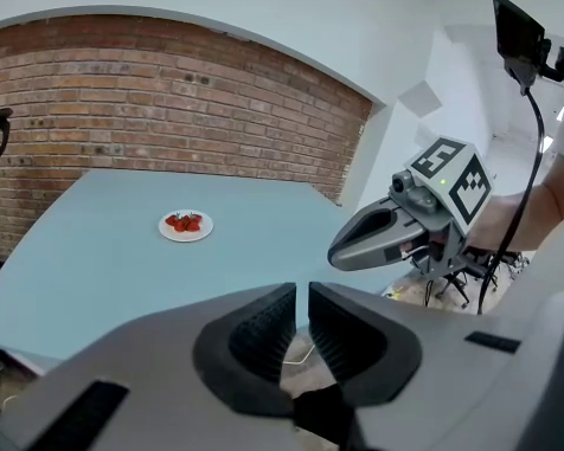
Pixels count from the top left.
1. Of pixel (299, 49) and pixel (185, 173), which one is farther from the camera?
Pixel (185, 173)
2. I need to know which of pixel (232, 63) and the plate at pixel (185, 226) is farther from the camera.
Pixel (232, 63)
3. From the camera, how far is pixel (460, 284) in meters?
Around 1.429 m
